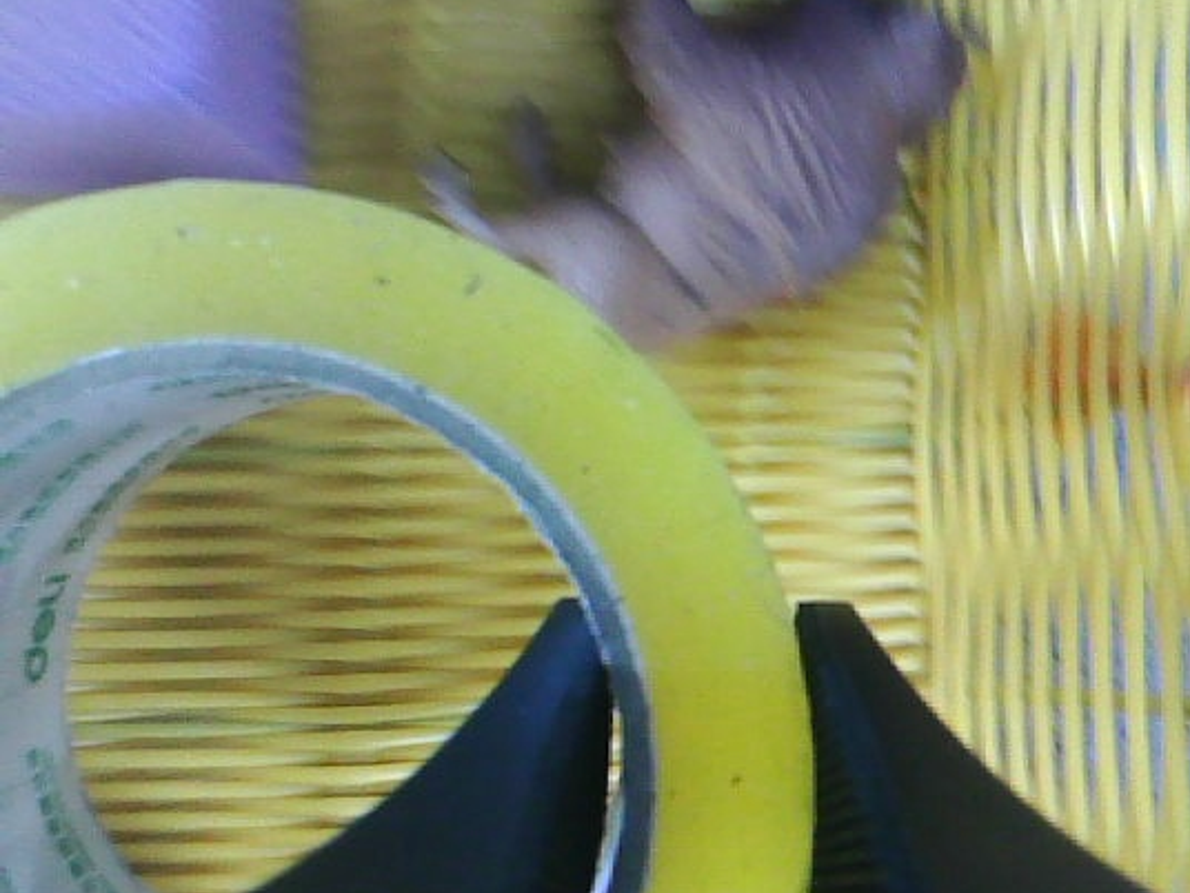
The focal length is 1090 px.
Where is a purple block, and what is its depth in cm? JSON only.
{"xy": [145, 16], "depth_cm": 14.6}
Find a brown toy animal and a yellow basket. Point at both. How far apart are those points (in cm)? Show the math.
Brown toy animal: at (758, 178), depth ≈ 18.4 cm
Yellow basket: at (973, 445), depth ≈ 20.0 cm
Gap across the image ≈ 6.0 cm
Depth gap = 20.0 - 18.4 = 1.6 cm
Distance = √(gap across the image² + depth gap²) = √(6.0² + 1.6²) = 6.2 cm
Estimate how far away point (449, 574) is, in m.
0.206
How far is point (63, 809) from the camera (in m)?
0.128
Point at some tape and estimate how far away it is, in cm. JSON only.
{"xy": [169, 312], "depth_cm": 8.9}
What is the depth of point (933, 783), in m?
0.076
